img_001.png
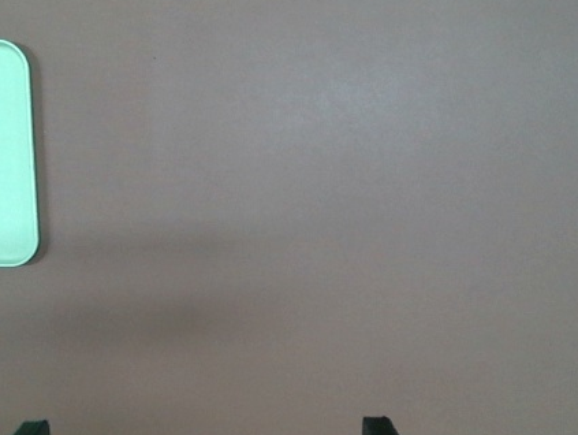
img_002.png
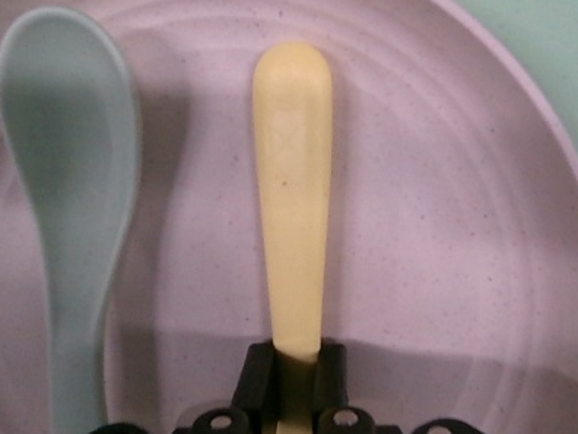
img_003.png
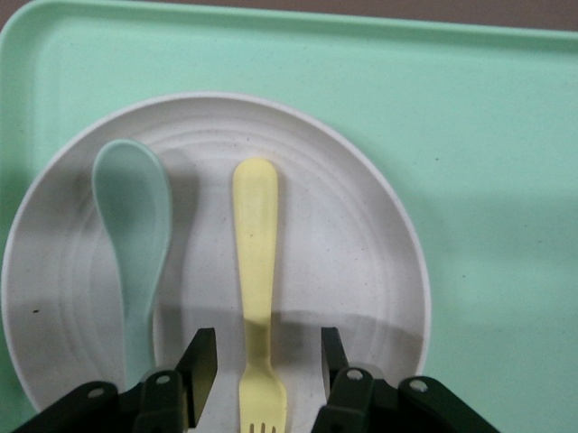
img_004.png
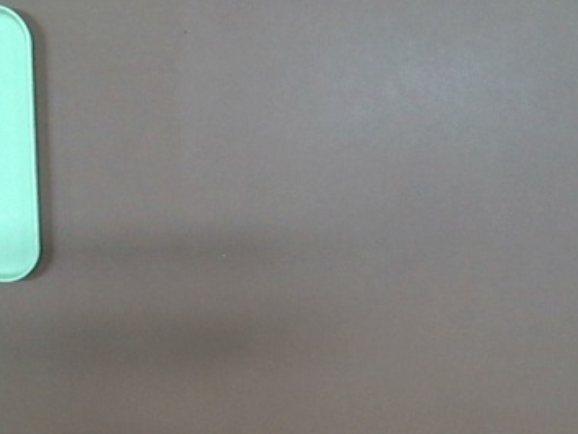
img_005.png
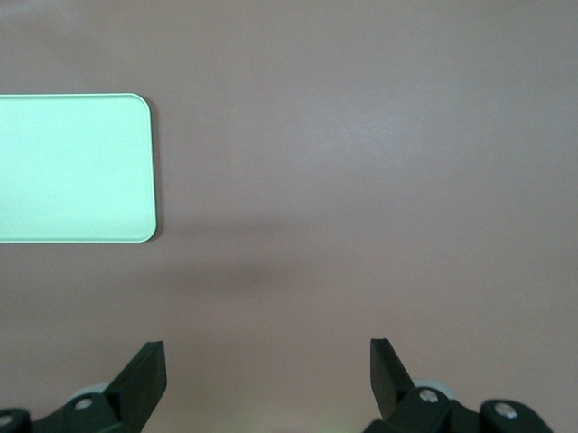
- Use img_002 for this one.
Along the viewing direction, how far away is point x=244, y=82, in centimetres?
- 15.4 cm.
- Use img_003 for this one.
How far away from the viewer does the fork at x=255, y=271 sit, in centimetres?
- 16.3 cm.
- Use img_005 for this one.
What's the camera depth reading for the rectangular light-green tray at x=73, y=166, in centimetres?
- 63.1 cm.
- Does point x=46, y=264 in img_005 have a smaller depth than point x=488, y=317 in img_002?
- No.
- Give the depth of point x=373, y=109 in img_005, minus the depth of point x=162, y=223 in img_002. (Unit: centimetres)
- 43.8 cm.
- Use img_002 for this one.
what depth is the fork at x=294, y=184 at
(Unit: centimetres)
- 14.5 cm.
